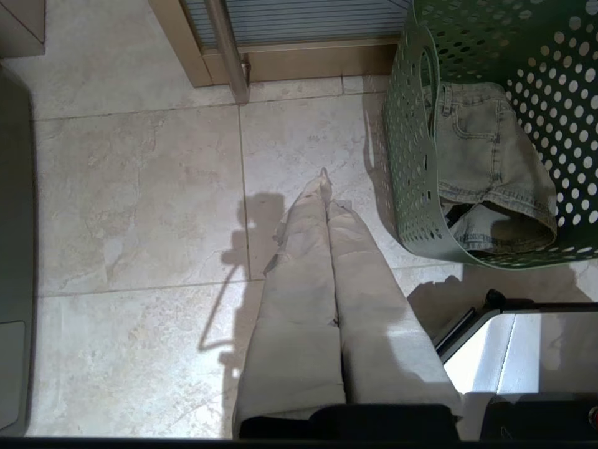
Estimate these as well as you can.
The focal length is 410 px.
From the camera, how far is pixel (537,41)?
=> Estimated at 594 mm.
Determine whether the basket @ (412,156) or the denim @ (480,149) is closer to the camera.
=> It looks like the basket is nearer.
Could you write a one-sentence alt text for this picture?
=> A robot gripper points down at a tiled floor beside a perforated basket holding a pair of denim shorts.
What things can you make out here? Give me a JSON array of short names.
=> ["laundry basket", "denim shorts", "tiled floor", "metal handle bar", "door frame", "gripper fingers", "shadows"]
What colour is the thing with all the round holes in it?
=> Green
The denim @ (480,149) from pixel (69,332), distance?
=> Roughly 798 mm in a straight line.
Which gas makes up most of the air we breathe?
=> Nitrogen
